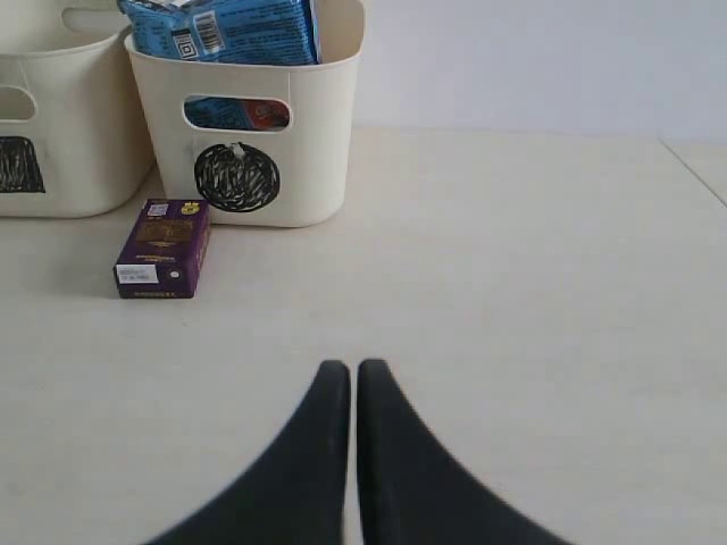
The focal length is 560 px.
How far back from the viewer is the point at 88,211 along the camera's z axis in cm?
47.2

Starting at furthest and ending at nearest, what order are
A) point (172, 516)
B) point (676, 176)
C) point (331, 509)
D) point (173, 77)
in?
point (676, 176) > point (173, 77) > point (172, 516) > point (331, 509)

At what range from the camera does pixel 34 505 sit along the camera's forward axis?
0.893 feet

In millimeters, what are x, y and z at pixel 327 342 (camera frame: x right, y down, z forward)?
(-22, 62, 369)

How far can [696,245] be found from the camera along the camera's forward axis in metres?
0.478

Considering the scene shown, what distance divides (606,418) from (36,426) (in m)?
0.320

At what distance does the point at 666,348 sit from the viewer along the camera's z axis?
37.6cm

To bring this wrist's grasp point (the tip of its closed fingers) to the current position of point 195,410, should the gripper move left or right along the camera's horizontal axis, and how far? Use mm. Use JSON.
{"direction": "left", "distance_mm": 94}

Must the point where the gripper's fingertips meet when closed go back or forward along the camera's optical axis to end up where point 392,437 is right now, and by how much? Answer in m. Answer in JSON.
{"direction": "back", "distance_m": 0.036}

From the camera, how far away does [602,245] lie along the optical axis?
47.3 cm

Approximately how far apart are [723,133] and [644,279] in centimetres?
33.5

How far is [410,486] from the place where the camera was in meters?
0.072

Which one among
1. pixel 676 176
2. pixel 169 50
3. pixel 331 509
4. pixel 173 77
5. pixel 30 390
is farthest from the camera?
pixel 676 176

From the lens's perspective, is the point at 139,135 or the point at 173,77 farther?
the point at 139,135

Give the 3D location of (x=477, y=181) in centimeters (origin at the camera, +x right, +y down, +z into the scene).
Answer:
(11.6, -6.7, 55.8)

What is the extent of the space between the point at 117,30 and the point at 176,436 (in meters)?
0.473

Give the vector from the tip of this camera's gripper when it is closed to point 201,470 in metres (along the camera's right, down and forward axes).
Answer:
(-0.082, 0.082, 0.170)

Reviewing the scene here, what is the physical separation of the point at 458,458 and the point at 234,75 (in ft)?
0.931

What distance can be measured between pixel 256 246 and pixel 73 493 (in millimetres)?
221

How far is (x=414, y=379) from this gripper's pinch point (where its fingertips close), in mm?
233

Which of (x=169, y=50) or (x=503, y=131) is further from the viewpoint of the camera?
(x=503, y=131)

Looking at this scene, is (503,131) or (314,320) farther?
(503,131)

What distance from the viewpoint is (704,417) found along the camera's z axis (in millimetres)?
331

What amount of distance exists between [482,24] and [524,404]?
0.419 metres

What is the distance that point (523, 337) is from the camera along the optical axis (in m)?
0.378

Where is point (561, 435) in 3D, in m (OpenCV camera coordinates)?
(0.112, 0.105, 0.317)

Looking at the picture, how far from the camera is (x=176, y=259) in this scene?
1.275 ft
